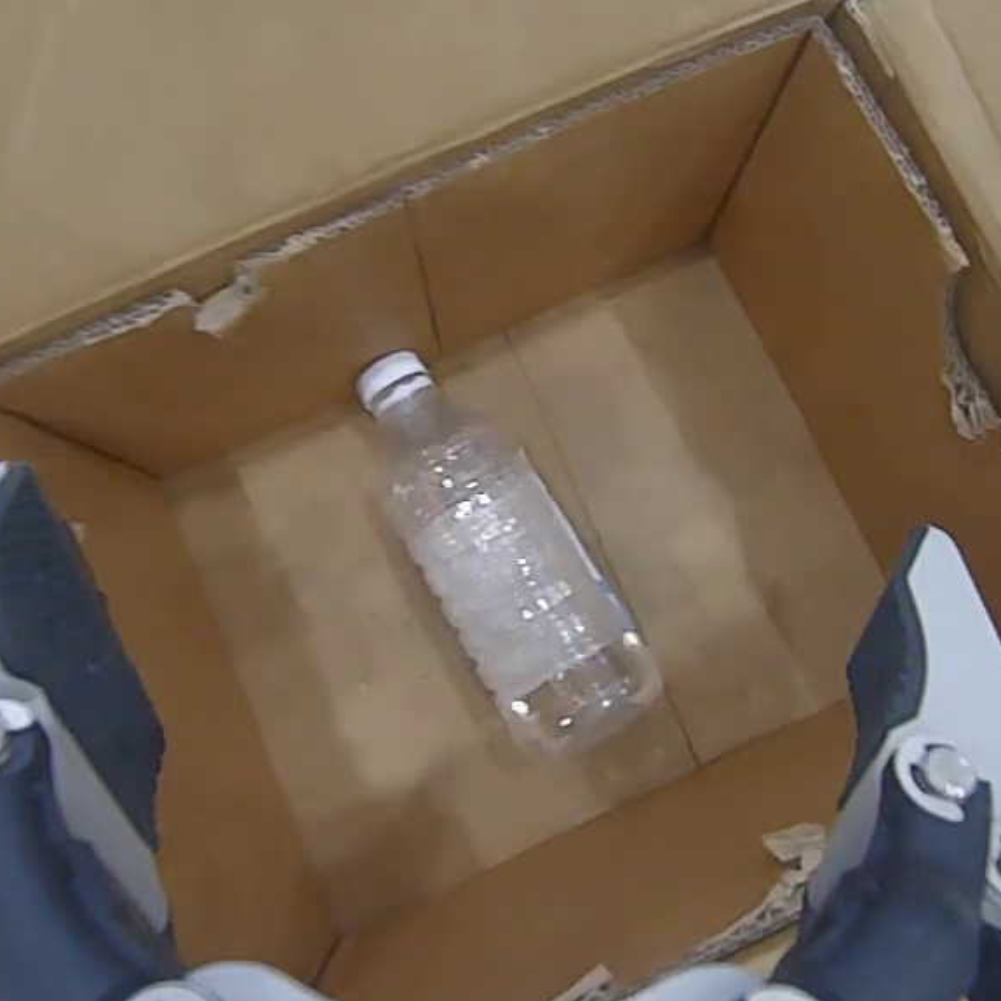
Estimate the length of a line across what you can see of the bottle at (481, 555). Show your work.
Real size ≈ 6.7 cm
Endpoints: (428, 588), (560, 506)
Size in pixels = √((560 − 428)² + (588 − 506)²) = 155 px
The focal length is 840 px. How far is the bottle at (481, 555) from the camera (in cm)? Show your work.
Distance from the camera = focal length × real size ÷ size in pixels = 840 × 6.7 ÷ 155 = 36.3 cm
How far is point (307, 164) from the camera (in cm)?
24.0
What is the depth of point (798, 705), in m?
0.378
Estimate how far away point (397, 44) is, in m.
0.228
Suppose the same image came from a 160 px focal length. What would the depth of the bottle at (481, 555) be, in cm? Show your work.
Distance from the camera = focal length × real size ÷ size in pixels = 160 × 6.7 ÷ 155 = 6.9 cm
